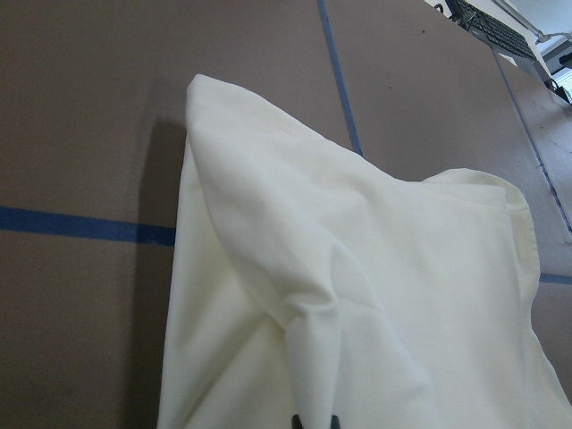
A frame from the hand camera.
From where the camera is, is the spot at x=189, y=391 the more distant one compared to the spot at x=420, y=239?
No
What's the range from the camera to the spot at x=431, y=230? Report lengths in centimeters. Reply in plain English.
I'd estimate 31.3 centimeters.
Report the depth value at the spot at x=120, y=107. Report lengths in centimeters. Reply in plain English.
Roughly 21.5 centimeters.
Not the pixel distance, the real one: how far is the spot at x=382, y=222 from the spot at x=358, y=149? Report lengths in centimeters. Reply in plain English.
approx 7.5 centimeters
